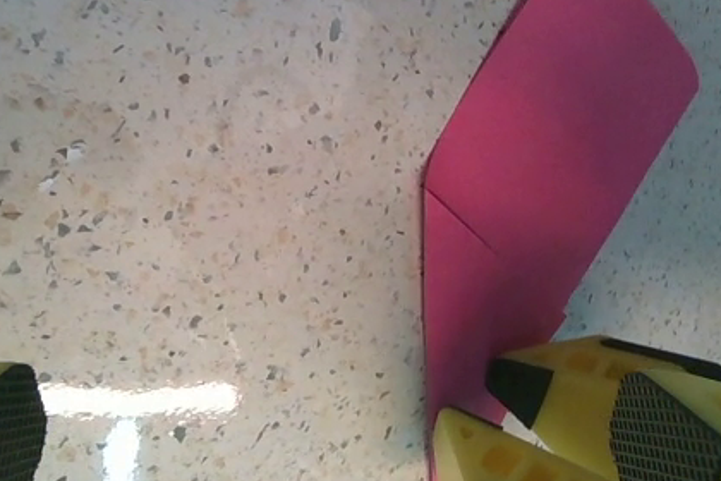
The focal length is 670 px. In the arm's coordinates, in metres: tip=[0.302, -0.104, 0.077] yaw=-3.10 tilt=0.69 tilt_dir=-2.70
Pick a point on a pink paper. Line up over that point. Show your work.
Pink paper: at (579, 93)
Where the gripper would land: (140, 254)
Offset right in the image ≈ 0.156 m
Offset up in the image ≈ 0.023 m
Image right, in the arm's axes = (cos(yaw), sin(yaw)) = (cos(-3.10), sin(-3.10)) = (-0.999, -0.042)
Image up, in the arm's axes = (-sin(yaw), cos(yaw)) = (0.042, -0.999)
Move = offset right × image right + offset up × image up = 0.156 × (-0.999, -0.042) + 0.023 × (0.042, -0.999) = (-0.155, -0.030) m
Target = tip + move = (0.302, -0.104) + (-0.155, -0.030) = (0.147, -0.134) m
Length of the move = √((-0.155)² + (-0.030)²) = 0.158 m
Already lined up (within 0.02 m)? 0.158 ≥ 0.02, so no
